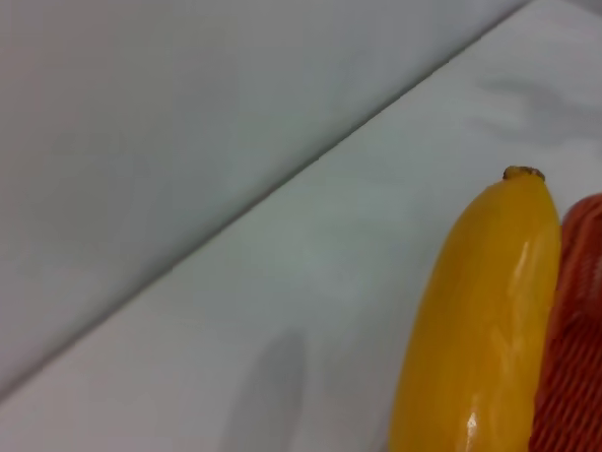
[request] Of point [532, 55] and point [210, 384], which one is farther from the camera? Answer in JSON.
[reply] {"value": "point [532, 55]"}
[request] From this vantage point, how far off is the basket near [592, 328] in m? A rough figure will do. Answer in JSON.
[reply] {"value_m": 0.45}
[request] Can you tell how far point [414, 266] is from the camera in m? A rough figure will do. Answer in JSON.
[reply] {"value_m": 0.53}
